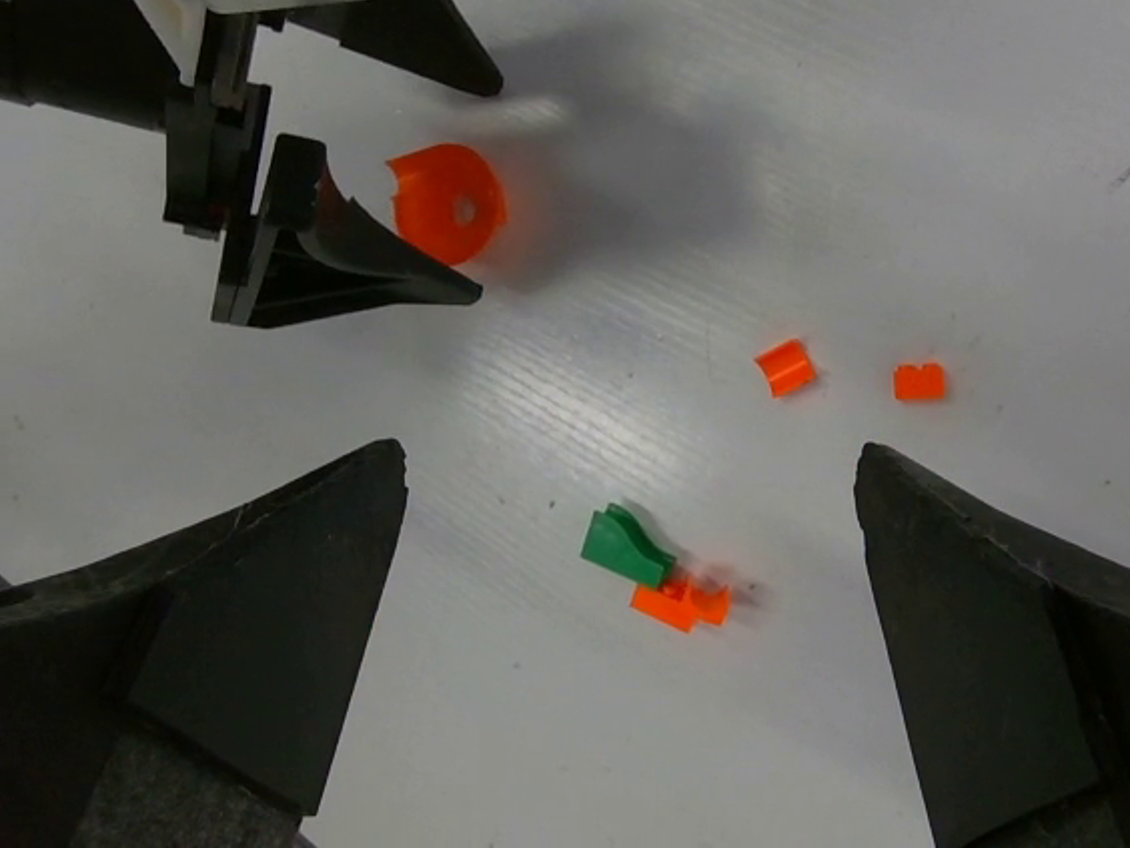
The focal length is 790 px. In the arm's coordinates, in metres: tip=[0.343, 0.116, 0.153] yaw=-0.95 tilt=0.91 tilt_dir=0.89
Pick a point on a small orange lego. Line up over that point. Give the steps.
Small orange lego: pixel (916, 381)
Going straight down, the gripper lands at: (775, 409)
Offset right in the picture: about 0.048 m
Offset up in the picture: about 0.010 m
Picture right, in the arm's axes = (cos(yaw), sin(yaw)) = (cos(-0.95), sin(-0.95)) = (0.582, -0.813)
Picture up, in the arm's axes = (-sin(yaw), cos(yaw)) = (0.813, 0.582)
Move = offset right * picture right + offset up * picture up = 0.048 * (0.582, -0.813) + 0.010 * (0.813, 0.582) = (0.036, -0.033) m
Goal = tip + move = (0.343, 0.116) + (0.036, -0.033) = (0.379, 0.083) m
Length of the move = sqrt(0.036^2 + (-0.033)^2) = 0.049 m
Lined up before moving (within 0.02 m)? 0.049 >= 0.02, so no
